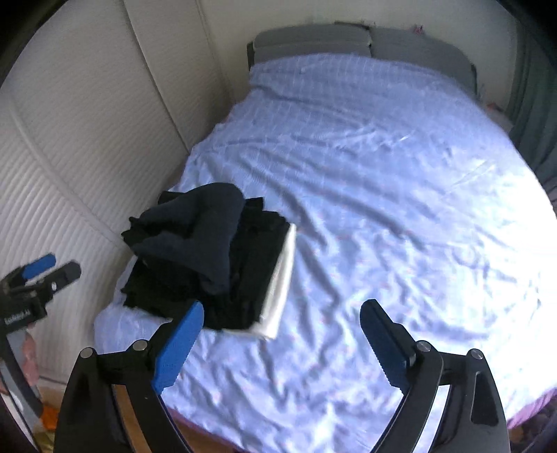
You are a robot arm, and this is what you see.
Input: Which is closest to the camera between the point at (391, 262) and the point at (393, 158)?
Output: The point at (391, 262)
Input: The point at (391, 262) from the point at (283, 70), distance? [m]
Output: Approximately 1.286 m
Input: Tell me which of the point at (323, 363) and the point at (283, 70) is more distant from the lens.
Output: The point at (283, 70)
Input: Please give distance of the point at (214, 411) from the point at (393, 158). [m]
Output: Approximately 0.755 m
